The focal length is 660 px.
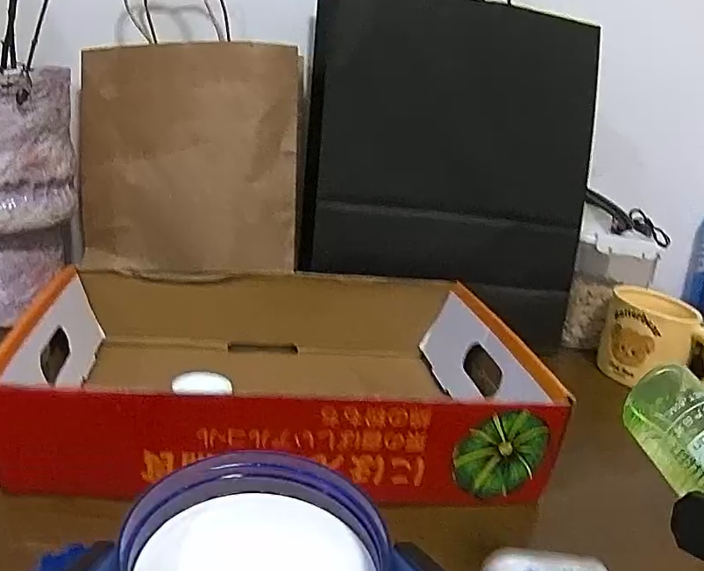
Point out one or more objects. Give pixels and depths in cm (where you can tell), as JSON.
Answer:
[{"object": "yellow mug", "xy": [651, 348], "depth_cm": 56.4}, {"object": "black bag", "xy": [454, 136], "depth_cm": 56.6}, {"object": "brown bag", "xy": [188, 158], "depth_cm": 57.9}, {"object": "red box", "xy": [274, 438]}]

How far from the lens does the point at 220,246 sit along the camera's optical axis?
59.4cm

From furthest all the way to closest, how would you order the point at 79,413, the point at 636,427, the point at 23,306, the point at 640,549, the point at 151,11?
the point at 151,11 > the point at 23,306 > the point at 640,549 > the point at 79,413 > the point at 636,427

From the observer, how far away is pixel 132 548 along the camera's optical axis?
0.458ft

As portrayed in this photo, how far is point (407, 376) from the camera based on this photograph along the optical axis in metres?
0.540

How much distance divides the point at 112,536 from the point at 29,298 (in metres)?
0.329

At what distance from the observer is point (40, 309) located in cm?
40.6

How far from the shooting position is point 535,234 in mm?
598

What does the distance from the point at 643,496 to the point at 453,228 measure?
11.32 inches

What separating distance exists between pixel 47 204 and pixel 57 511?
313 millimetres

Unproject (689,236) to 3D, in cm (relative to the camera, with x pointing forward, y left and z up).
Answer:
(76.4, -43.5, 7.8)

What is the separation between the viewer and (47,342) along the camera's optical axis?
405mm

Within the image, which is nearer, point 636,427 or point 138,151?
point 636,427

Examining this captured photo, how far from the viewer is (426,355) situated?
570 mm

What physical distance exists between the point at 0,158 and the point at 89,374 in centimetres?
20.6

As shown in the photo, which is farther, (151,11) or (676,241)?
(676,241)

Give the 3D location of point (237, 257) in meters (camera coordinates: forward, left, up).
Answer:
(0.598, 0.105, 0.027)

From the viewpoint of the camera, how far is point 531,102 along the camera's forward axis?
22.28 inches
